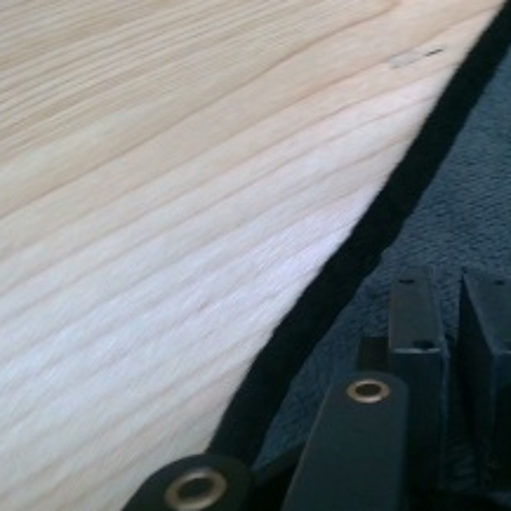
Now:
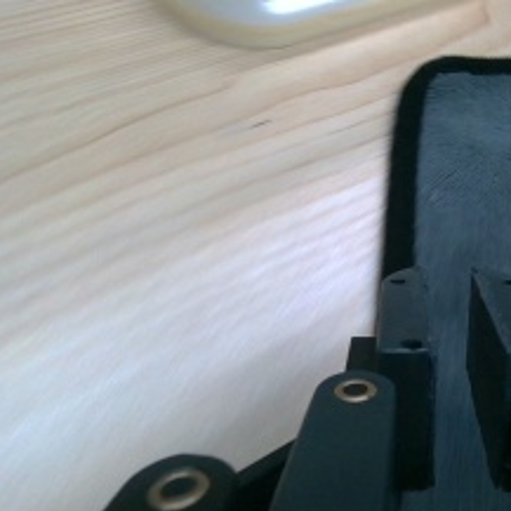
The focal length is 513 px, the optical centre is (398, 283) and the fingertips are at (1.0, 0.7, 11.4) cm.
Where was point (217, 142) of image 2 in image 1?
[391, 74]
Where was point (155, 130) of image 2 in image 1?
[324, 60]
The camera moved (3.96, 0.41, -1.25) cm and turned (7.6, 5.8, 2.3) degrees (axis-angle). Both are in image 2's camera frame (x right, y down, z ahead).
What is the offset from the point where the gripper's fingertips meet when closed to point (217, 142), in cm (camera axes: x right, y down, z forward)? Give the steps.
Match in image 1: (391, 74)
Lens distortion: small
Without the rotation = (391, 74) rotated by (-7.6, -5.8, -2.3) degrees = (333, 150)
Disparity in x = 333 - 217 = 116 px
Pixels from centre = 333 - 398 = -65 px
Depth = (focal length × move right - pixels from centre × move ahead) / disparity = (513 × 3.96 - (-65) × (-1.25)) / 116 = (2031.48 - 81.25) / 116 = 1950.23 / 116 = 16.8 cm
Right of the camera = (x - centre x) × depth / focal length = (217 - 398) × 16.8 / 513 = -5.9 cm
Down from the camera = (y - centre y) × depth / focal length = (142 - 283) × 16.8 / 513 = -4.6 cm
Offset = (right, down, depth) - fingertips = (-5.9, -4.6, 16.8) - (1.0, 0.7, 11.4) = (-6.9, -5.3, 5.4) cm
Is that point where the fingertips would close? no
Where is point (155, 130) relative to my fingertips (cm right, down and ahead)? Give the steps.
Match in image 1: (324, 60)
Lens distortion: small
Without the rotation = (324, 60) rotated by (-7.6, -5.8, -2.3) degrees = (267, 137)
Disparity in x = 267 - 155 = 112 px
Pixels from centre = 267 - 398 = -131 px
Depth = (focal length × move right - pixels from centre × move ahead) / disparity = (513 × 3.96 - (-131) × (-1.25)) / 112 = (2031.48 - 163.75) / 112 = 1867.73 / 112 = 16.7 cm
Right of the camera = (x - centre x) × depth / focal length = (155 - 398) × 16.7 / 513 = -7.9 cm
Down from the camera = (y - centre y) × depth / focal length = (130 - 283) × 16.7 / 513 = -5.0 cm
Offset = (right, down, depth) - fingertips = (-7.9, -5.0, 16.7) - (1.0, 0.7, 11.4) = (-8.9, -5.7, 5.3) cm
Is that point where the fingertips would close? no
